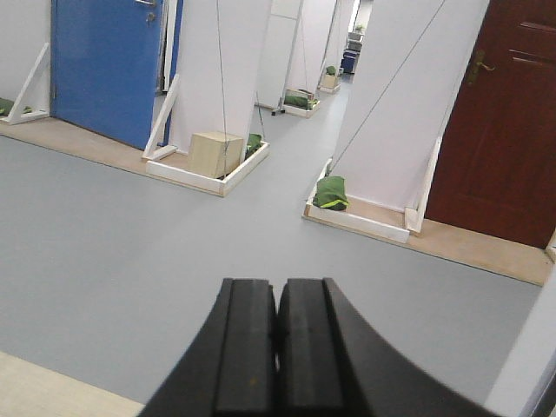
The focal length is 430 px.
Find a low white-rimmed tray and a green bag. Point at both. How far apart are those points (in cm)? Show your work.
Low white-rimmed tray: at (195, 178), depth ≈ 272.4 cm
Green bag: at (330, 192), depth ≈ 265.4 cm
Offset across the image ≈ 84.4 cm
Depth offset = 272.4 - 265.4 = 7.0 cm
Total distance = sqrt(offset across the image^2 + depth offset^2) = sqrt(84.4^2 + 7.0^2) = 84.7 cm
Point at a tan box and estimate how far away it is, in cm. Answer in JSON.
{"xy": [215, 154], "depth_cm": 269.5}
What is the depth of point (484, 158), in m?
2.822
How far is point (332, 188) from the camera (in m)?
2.711
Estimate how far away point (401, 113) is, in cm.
284.8
